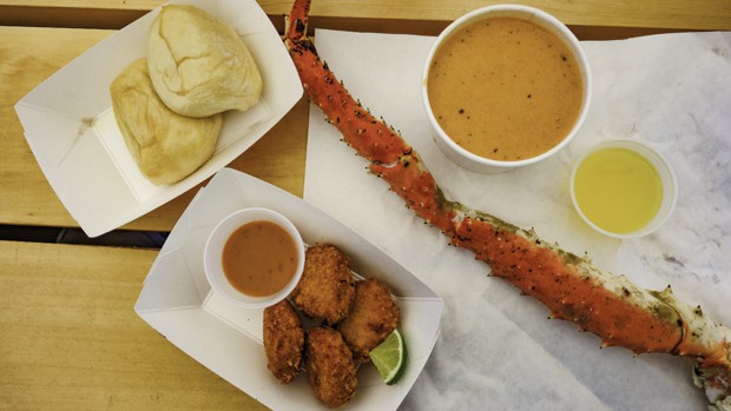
Any idea how wide the bread roll at [159, 128] is (centimeters)? Leave out the unit.
7.2
What's the end-to-end length of the breaded fried piece at [283, 340] (centimeters)? Leave out the unit.
4.8
gripper aperture needed for the creamy orange soup at [505, 88] (centimeters)? Leave out the unit.
8.4
Not the length, the width: how wide is the lime wedge at [390, 357] (centimeters)? Leave out the unit.
2.2
Judging by the image, how wide do you think the plastic cup of melted butter at [624, 189] is (centimeters)? Leave out the unit.
6.1
How wide is the clear plastic cup at [660, 172] from the gripper's point of view (centimeters)? Leave out the unit.
6.4
